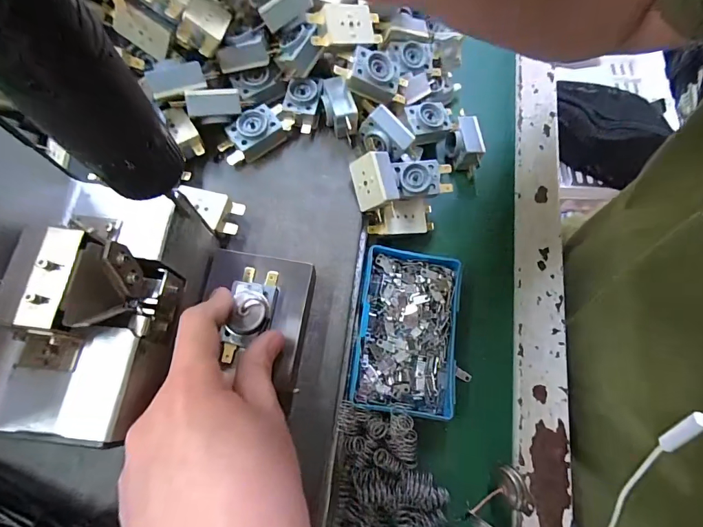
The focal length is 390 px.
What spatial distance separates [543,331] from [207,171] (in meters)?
0.289

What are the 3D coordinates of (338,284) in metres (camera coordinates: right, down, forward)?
(-0.010, 0.015, 0.279)

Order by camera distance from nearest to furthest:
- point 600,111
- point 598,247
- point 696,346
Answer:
point 696,346 < point 598,247 < point 600,111

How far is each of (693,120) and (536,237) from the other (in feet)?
0.414

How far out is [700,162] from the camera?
0.850ft

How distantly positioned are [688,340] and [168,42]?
40.2 centimetres

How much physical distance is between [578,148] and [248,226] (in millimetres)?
499

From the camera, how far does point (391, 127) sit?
29.4 centimetres

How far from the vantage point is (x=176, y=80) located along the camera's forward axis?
27.6 cm

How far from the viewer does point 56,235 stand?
6.73 inches

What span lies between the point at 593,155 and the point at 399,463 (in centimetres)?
51.9

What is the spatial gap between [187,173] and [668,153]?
36.1 cm

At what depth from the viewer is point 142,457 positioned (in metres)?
0.157

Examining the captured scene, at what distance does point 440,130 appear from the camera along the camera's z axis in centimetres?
31.5

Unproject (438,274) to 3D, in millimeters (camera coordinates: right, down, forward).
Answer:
(66, 8, 295)

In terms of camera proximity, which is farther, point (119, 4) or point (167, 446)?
point (119, 4)

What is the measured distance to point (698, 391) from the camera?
231 mm

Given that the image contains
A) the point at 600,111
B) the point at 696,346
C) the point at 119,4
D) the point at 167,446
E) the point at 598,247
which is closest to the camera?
the point at 167,446

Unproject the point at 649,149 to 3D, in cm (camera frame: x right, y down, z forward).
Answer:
(40.8, -15.6, 53.0)

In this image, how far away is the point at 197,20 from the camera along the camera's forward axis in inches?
10.51

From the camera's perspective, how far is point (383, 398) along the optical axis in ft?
0.879

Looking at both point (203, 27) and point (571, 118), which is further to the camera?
point (571, 118)

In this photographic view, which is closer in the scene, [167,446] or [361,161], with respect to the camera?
[167,446]
